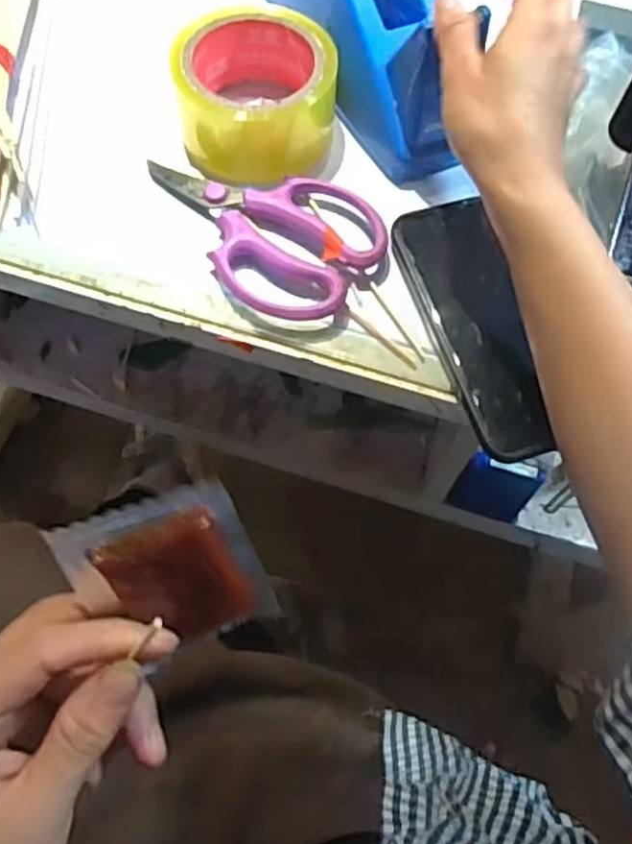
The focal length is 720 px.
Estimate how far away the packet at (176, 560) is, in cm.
24.8
